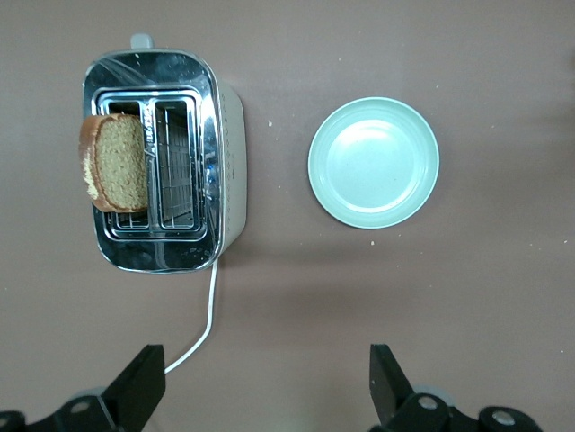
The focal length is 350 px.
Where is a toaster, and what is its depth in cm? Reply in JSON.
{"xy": [190, 112], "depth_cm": 37.2}
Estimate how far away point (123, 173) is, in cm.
37.5
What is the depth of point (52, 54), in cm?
54.4
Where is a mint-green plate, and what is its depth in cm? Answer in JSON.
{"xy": [374, 153], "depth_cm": 54.4}
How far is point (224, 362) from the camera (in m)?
0.616
